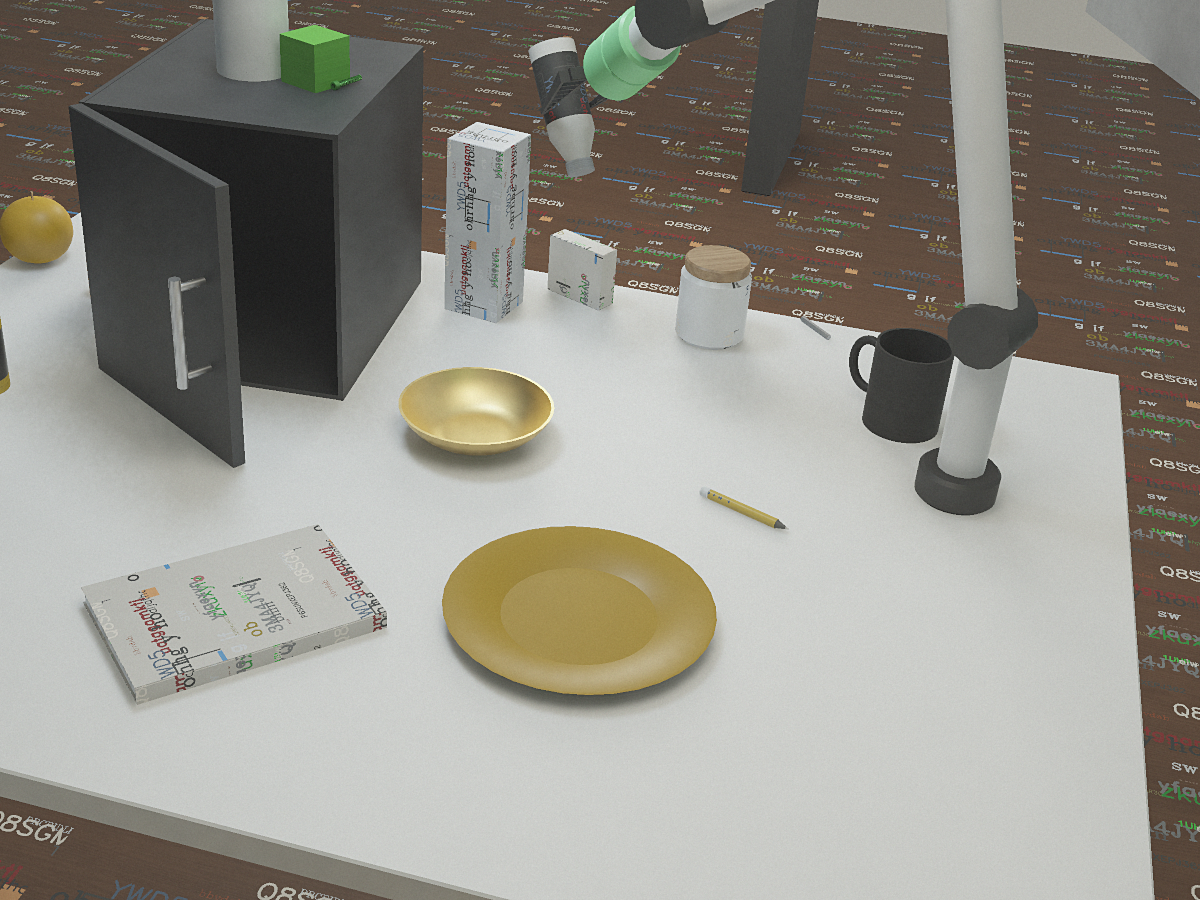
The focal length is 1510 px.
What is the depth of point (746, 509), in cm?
146.0
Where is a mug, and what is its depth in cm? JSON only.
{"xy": [904, 384], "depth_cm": 157.3}
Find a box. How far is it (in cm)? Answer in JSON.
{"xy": [582, 269], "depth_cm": 181.7}
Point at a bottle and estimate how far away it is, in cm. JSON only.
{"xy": [570, 110], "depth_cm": 161.6}
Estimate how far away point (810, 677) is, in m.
1.264
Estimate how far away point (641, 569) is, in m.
1.362
